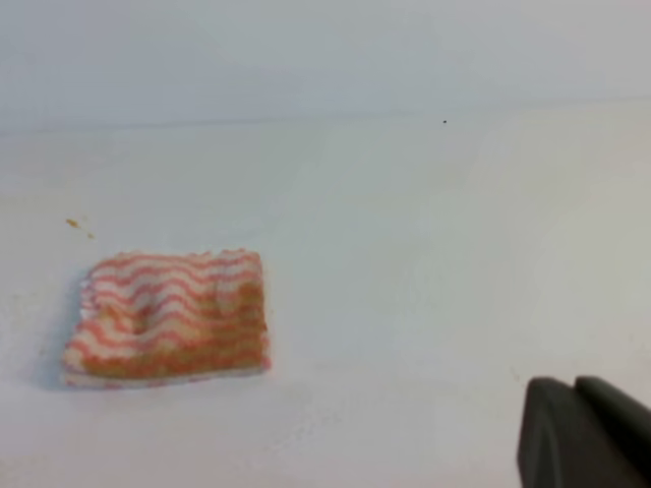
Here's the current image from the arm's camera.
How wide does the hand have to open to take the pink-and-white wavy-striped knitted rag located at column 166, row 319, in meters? Maybe 0.102 m.
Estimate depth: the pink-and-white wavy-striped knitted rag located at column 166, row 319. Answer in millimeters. Depth: 348 mm.
